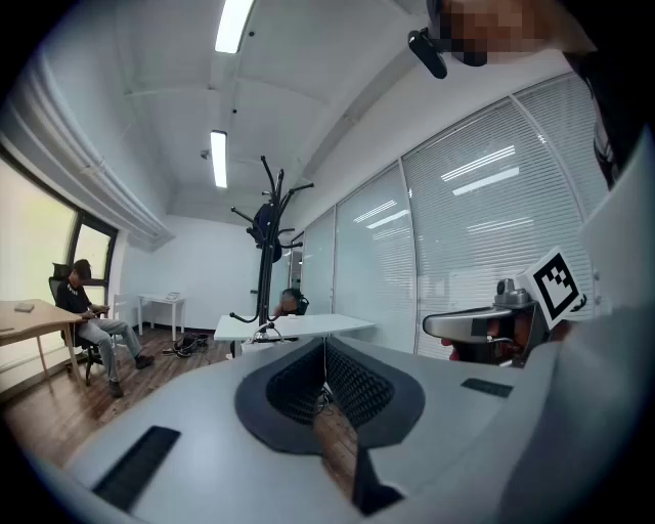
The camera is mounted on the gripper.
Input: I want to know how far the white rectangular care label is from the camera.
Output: I don't see a white rectangular care label.
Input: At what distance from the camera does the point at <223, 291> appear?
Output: 296 centimeters
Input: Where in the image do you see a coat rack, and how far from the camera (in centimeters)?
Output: <269, 246>, 62 centimeters
